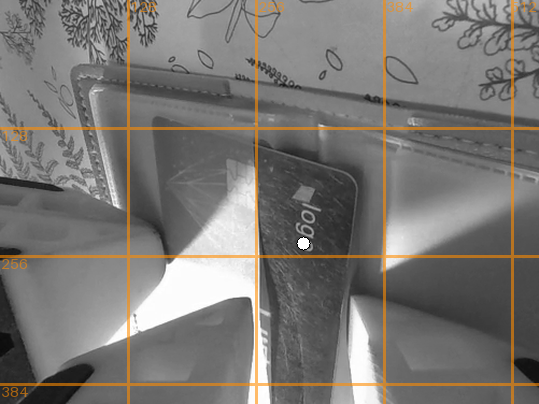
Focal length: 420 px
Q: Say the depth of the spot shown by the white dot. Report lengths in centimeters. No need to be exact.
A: 9
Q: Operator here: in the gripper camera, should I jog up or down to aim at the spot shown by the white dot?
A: up
